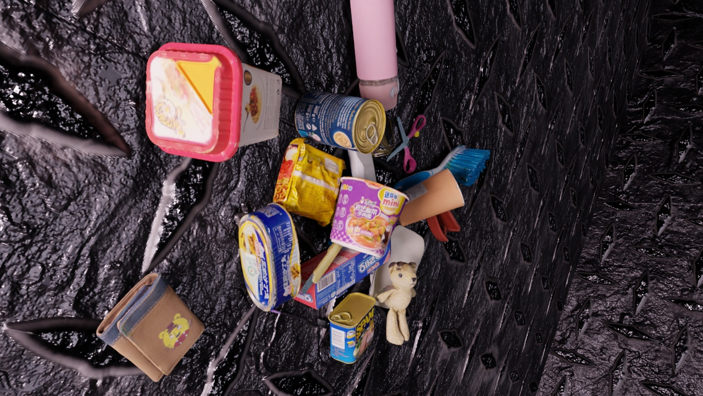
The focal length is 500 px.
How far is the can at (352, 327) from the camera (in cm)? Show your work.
Edge pixels: (353, 292), (348, 363)
Actual span across the line of sight ≈ 12.8 cm
Span in the image = √((353 - 348)² + (363 - 292)²) = 71 px
Distance from the camera = focal length · actual span / span in the image = 500 · 12.8 / 71 = 90.1 cm
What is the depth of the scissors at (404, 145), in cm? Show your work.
Edge pixels: (420, 114), (407, 173)
Actual span across the line of sight ≈ 11.6 cm
Span in the image = √((420 - 407)² + (173 - 114)²) = 60 px
Distance from the camera = focal length · actual span / span in the image = 500 · 11.6 / 60 = 96.7 cm
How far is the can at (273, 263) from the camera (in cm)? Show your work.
Edge pixels: (261, 207), (279, 305)
Actual span across the line of sight ≈ 13.6 cm
Span in the image = √((279 - 261)² + (305 - 207)²) = 100 px
Distance from the camera = focal length · actual span / span in the image = 500 · 13.6 / 100 = 68.0 cm
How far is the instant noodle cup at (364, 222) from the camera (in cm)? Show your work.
Edge pixels: (376, 182), (355, 250)
Actual span across the line of sight ≈ 10.6 cm
Span in the image = √((376 - 355)² + (250 - 182)²) = 71 px
Distance from the camera = focal length · actual span / span in the image = 500 · 10.6 / 71 = 74.6 cm
